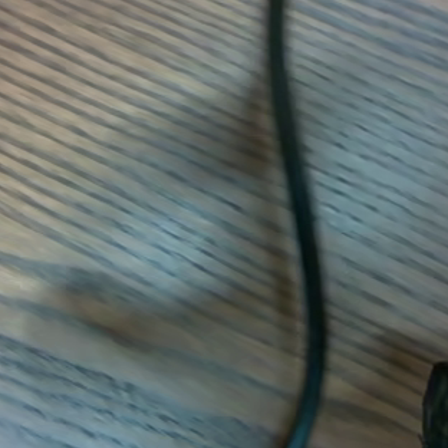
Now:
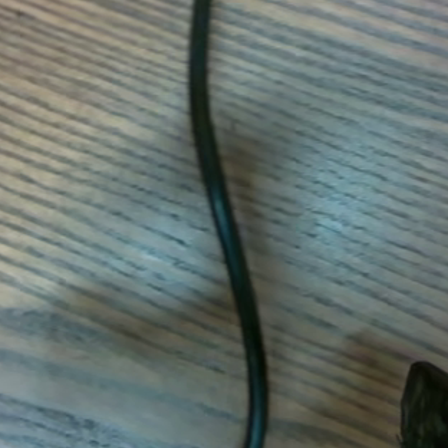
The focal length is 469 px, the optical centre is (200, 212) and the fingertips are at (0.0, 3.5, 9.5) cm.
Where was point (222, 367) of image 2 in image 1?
[270, 339]
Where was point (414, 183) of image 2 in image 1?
out of view
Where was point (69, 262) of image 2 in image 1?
[118, 220]
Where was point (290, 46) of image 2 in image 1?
[367, 7]
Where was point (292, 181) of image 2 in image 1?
[357, 150]
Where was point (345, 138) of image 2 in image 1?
[418, 108]
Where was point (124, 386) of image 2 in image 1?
[167, 352]
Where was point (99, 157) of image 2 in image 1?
[157, 113]
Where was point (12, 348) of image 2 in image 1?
[54, 305]
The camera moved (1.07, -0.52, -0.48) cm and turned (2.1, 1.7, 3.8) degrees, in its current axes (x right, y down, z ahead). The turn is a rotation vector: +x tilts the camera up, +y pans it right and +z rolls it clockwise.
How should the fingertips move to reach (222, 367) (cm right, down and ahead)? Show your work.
In image 1: (270, 339)
Lens distortion: small
With the camera's turn undone = (270, 339) rotated by (-2.1, -1.7, -3.8) degrees = (265, 353)
Disparity in x = 265 - 222 = 43 px
Pixels from centre = 265 - 200 = 65 px
Depth = (focal length × move right - pixels from centre × move ahead) / disparity = (469 × 1.07 - 65 × (-0.48)) / 43 = (501.83 - (-31.2)) / 43 = 533.03 / 43 = 12.4 cm
Right of the camera = (x - centre x) × depth / focal length = (222 - 200) × 12.4 / 469 = 0.6 cm
Down from the camera = (y - centre y) × depth / focal length = (367 - 212) × 12.4 / 469 = 4.1 cm
From the fingertips = (right, down, depth) - fingertips = (0.6, 4.1, 12.4) - (0.0, 3.5, 9.5) = (0.6, 0.6, 2.9) cm
Between the fingers? no
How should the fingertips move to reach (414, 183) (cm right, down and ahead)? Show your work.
In image 1: out of view, so can't triangulate
Depth ≈ 11.8 cm
Right of the camera = (x - centre x) × depth / focal length = (414 - 200) × 11.8 / 469 = 5.4 cm
Down from the camera = (y - centre y) × depth / focal length = (183 - 212) × 11.8 / 469 = -0.7 cm
From the fingertips = (right, down, depth) - fingertips = (5.4, -0.7, 11.8) - (0.0, 3.5, 9.5) = (5.4, -4.2, 2.3) cm
Between the fingers? no
